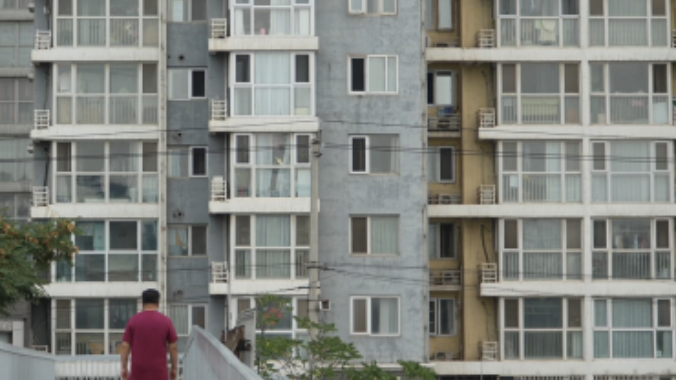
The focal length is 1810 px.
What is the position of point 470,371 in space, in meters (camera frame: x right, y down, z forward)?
(4.64, 6.38, 64.17)

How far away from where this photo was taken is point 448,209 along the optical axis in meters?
65.3

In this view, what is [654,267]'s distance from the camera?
6558 cm

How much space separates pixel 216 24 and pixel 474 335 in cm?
1452

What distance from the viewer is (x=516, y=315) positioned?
65.2 metres

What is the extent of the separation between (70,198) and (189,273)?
4.96m

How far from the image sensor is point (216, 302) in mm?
62391

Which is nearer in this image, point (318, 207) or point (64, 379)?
point (64, 379)

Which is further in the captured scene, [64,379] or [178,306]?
[178,306]

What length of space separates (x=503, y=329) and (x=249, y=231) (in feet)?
33.4

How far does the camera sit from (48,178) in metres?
63.4

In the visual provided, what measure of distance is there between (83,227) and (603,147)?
62.2 feet

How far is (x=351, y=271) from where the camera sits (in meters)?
62.4

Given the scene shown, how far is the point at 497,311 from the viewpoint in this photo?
215 ft

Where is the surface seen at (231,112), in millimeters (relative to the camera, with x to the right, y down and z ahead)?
(-3657, -2657, 61871)

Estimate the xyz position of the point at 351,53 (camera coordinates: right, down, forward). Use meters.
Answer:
(0.48, -4.73, 62.94)

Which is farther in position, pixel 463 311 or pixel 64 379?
pixel 463 311

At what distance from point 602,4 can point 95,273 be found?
2080 centimetres

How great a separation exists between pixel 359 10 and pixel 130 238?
1127 centimetres

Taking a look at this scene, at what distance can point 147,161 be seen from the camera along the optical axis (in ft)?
208

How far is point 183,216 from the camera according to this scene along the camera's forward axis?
210 feet
